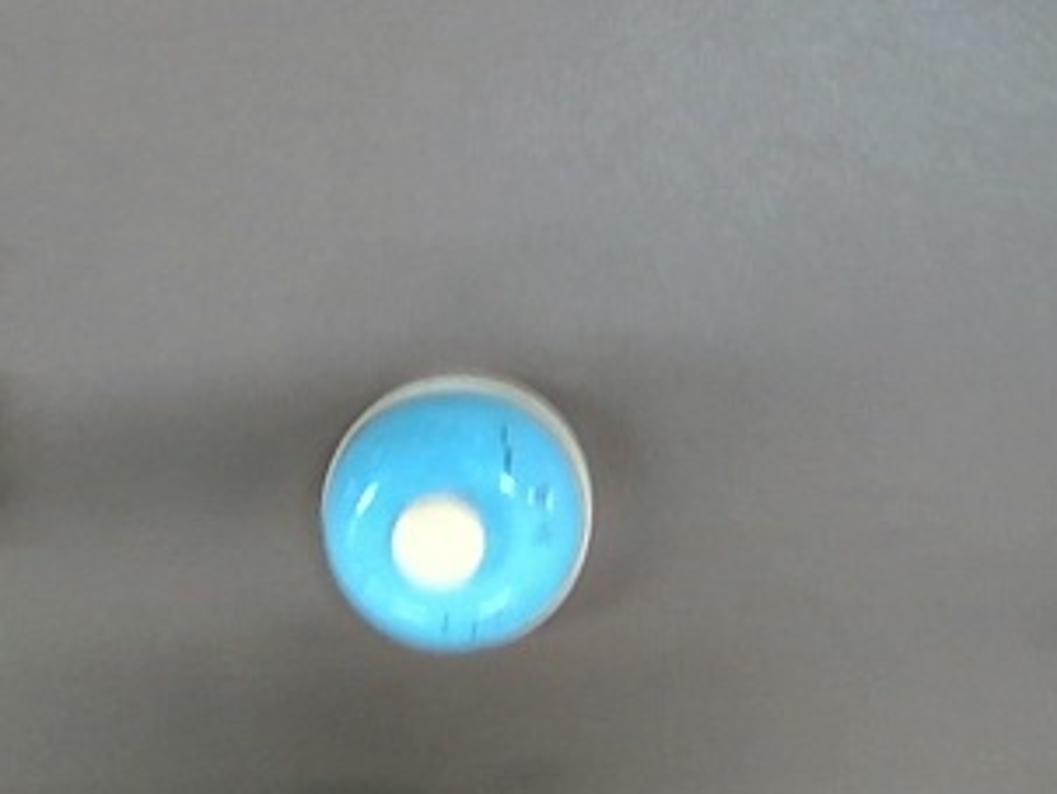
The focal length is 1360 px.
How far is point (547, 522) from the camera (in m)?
0.300
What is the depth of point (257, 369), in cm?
32.9
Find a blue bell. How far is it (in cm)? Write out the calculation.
Location: (453, 519)
Edge pixels: (323, 514), (589, 514)
Apparent size = 589 - 323 = 266 px
Actual size ≈ 6.0 cm
Depth = focal length × actual size / apparent size = 1360 × 6.0 / 266 = 30.7 cm
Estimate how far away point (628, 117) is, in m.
0.320
